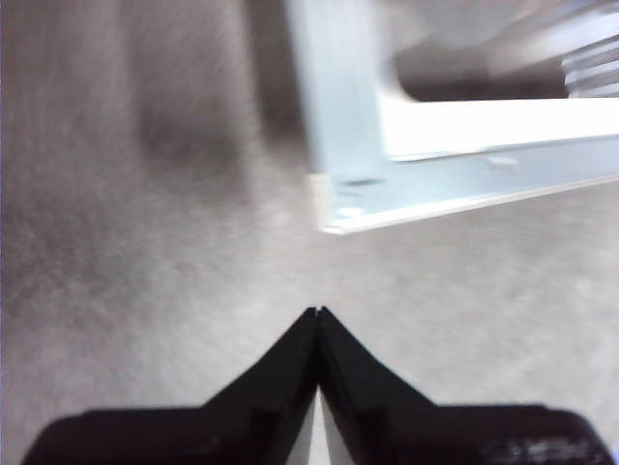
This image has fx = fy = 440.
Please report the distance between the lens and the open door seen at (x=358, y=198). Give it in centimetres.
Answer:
13.9 centimetres
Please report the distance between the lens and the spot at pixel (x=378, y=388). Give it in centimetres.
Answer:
8.4 centimetres
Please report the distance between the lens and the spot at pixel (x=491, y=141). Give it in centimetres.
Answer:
17.4 centimetres
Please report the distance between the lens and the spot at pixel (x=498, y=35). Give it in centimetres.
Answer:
23.4 centimetres
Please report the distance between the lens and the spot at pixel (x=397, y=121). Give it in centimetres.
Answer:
14.9 centimetres
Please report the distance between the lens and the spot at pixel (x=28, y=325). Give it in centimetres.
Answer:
13.7 centimetres
